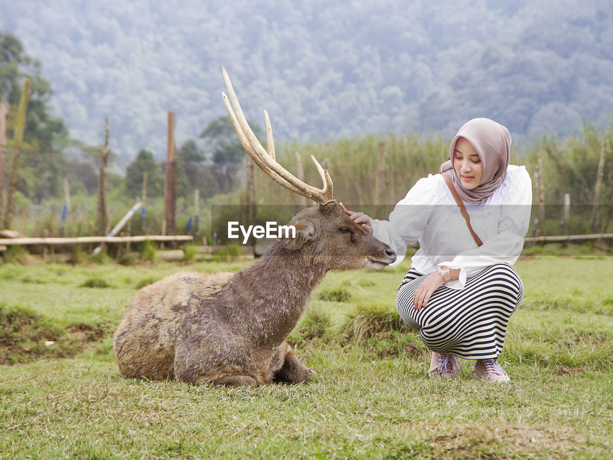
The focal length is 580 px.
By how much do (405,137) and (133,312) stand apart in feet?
57.2

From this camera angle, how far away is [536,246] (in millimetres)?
15342

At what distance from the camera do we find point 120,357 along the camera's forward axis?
171 inches

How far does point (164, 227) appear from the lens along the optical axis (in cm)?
1469

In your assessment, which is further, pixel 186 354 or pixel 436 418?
pixel 186 354

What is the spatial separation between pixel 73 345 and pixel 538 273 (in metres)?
8.08

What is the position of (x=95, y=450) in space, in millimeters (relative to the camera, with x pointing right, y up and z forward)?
(-1029, -1074, 2839)

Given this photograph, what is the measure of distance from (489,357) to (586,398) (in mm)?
631

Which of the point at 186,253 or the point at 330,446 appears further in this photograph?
the point at 186,253

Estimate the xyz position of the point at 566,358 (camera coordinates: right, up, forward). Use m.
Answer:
(2.22, -1.09, 4.90)

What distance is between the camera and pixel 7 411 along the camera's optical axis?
3.53 m

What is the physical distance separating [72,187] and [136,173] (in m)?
2.56

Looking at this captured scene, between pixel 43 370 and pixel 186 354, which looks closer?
pixel 186 354

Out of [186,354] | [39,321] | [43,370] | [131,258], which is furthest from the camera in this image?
[131,258]

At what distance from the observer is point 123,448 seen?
9.43 feet

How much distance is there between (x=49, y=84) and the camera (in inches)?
1700

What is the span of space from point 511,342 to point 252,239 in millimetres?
8727

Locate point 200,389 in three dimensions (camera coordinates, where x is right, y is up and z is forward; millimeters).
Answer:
(-681, -1023, 3717)

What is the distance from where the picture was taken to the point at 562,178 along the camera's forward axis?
19625 millimetres

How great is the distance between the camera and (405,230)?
13.6ft

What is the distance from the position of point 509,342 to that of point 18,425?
13.1ft

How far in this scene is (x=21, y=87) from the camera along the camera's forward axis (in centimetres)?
4303

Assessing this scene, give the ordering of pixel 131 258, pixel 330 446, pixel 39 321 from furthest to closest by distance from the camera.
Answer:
pixel 131 258, pixel 39 321, pixel 330 446
